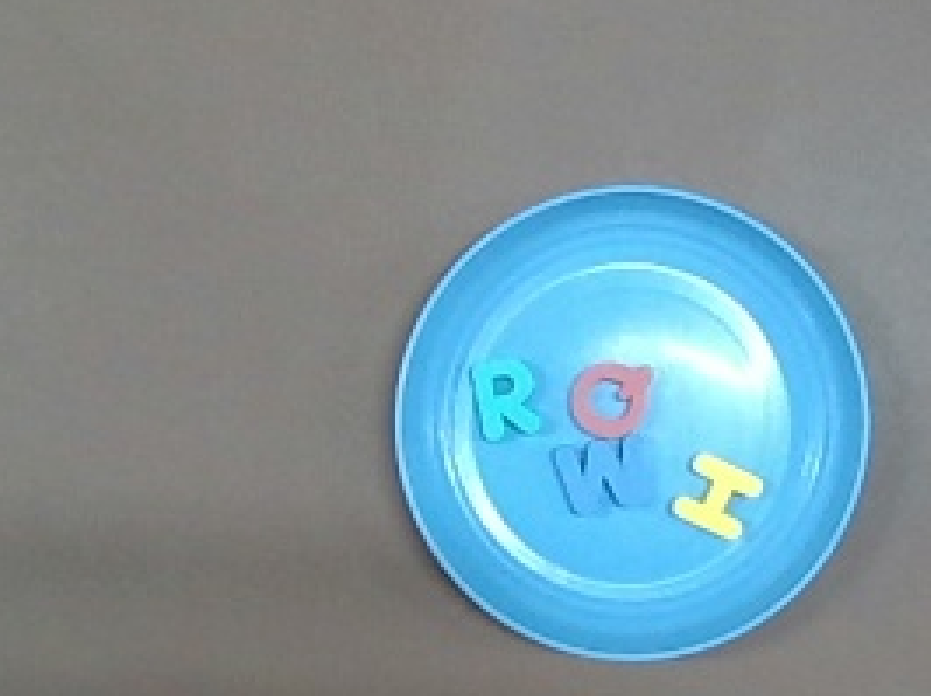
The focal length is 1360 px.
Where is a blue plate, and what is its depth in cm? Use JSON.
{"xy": [628, 582], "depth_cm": 58.4}
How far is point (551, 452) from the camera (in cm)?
58.1
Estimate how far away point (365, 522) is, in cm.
59.2
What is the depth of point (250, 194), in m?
0.584
